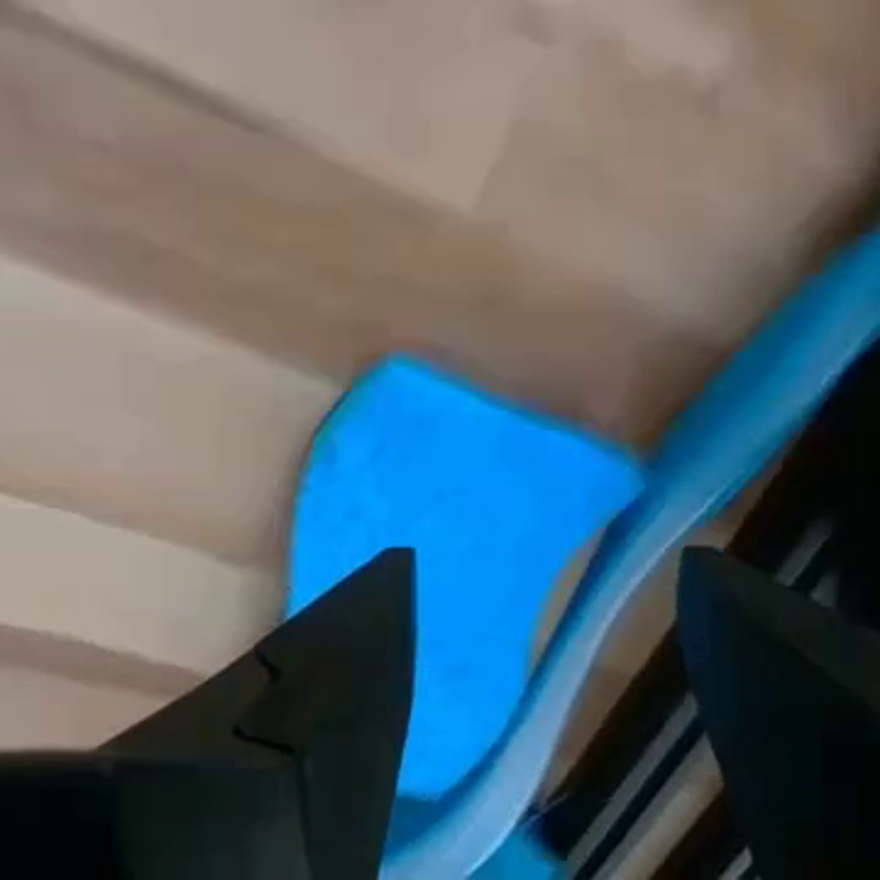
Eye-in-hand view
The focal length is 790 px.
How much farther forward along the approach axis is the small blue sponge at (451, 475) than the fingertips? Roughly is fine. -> About 7 centimeters
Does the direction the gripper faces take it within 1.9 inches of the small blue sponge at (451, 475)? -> Yep
